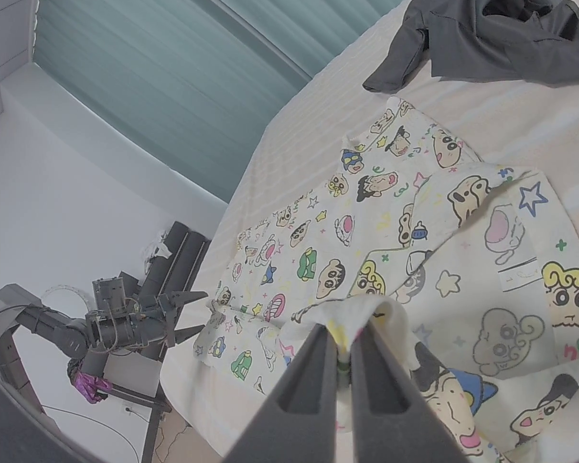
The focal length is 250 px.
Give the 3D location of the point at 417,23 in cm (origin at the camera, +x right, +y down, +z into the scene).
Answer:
(21.2, -36.0, 29.5)

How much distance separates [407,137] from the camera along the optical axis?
0.285 meters

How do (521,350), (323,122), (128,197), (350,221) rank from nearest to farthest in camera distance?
(521,350) < (350,221) < (323,122) < (128,197)

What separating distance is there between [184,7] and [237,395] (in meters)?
1.894

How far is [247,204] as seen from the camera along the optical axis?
0.839 metres

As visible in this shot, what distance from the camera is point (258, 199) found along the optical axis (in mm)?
749

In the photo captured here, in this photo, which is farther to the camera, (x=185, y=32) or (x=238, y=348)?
(x=185, y=32)

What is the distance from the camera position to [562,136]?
0.116 meters

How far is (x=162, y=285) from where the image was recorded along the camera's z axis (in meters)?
2.088

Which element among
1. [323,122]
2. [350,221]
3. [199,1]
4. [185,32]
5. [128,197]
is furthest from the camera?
[128,197]

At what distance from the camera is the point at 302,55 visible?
1285 mm

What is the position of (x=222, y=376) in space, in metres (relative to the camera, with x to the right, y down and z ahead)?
(-0.121, 0.251, 0.409)

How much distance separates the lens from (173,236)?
7.517ft

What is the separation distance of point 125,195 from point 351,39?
224.1 cm

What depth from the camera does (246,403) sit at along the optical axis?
0.318 m

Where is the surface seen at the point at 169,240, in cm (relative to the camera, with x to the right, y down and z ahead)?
(-111.8, 10.2, 225.6)

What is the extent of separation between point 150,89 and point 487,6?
7.280ft

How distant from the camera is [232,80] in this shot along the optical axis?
1.534 m

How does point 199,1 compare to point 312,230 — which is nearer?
point 312,230

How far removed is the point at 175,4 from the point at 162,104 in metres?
0.817

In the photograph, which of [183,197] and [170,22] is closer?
[170,22]

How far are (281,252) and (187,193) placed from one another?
7.437 ft

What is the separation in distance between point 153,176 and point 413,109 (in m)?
2.485
